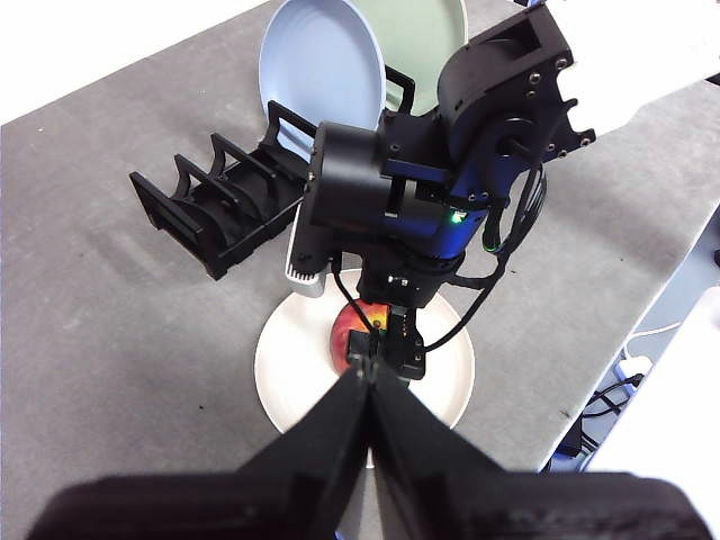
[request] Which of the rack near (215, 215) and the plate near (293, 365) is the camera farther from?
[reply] rack
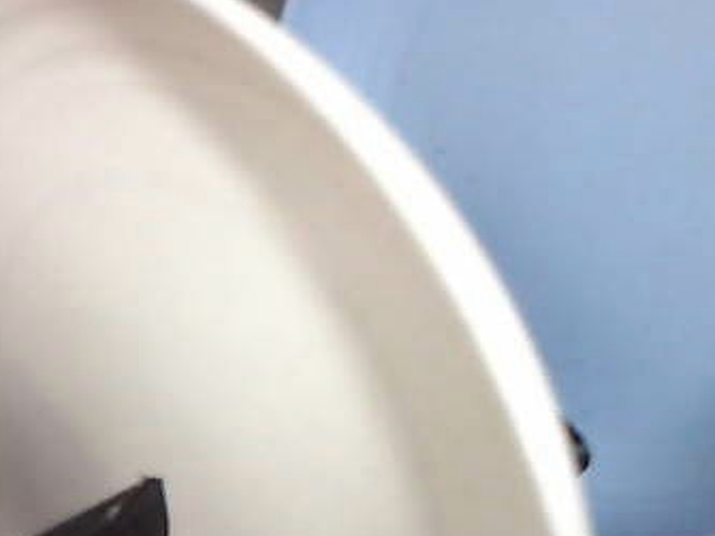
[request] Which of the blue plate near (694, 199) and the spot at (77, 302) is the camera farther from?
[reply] blue plate near (694, 199)
